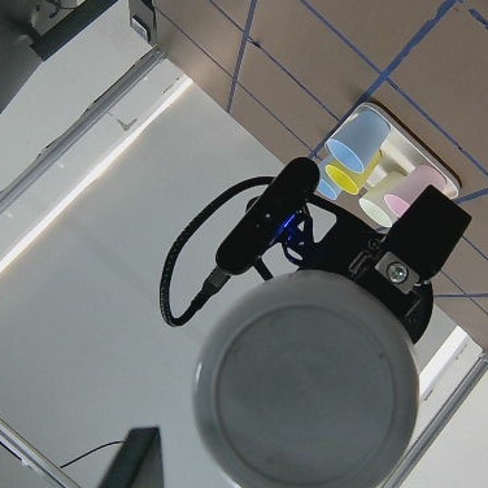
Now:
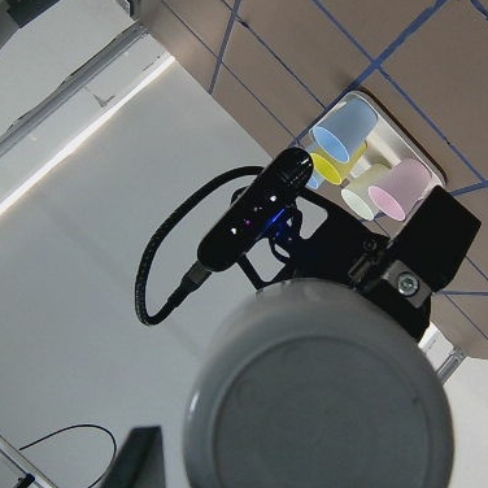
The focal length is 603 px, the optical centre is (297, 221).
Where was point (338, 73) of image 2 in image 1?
[348, 86]
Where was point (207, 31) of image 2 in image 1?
[220, 53]
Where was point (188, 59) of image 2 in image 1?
[205, 80]
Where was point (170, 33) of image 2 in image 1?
[186, 56]
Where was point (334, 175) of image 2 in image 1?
[350, 185]
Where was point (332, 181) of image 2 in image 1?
[350, 191]
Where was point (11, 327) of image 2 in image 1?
[47, 349]
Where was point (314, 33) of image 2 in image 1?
[323, 49]
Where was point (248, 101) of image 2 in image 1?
[265, 118]
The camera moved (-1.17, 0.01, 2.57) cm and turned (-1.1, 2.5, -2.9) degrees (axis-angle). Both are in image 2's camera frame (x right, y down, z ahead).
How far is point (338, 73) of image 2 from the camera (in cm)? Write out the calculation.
Match in image 1: (348, 86)
Lens distortion: small
With the camera's turn undone = (348, 86) rotated by (1.1, -2.5, 2.9) degrees = (329, 76)
Shift in x = 329 - 338 = -9 px, too small to triangulate
Estimated depth ≈ 94.7 cm
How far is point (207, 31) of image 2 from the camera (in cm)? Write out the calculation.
Match in image 1: (220, 53)
Lens distortion: small
With the camera's turn undone = (220, 53) rotated by (1.1, -2.5, 2.9) degrees = (202, 35)
Shift in x = 202 - 207 = -5 px, too small to triangulate
Estimated depth ≈ 122.0 cm
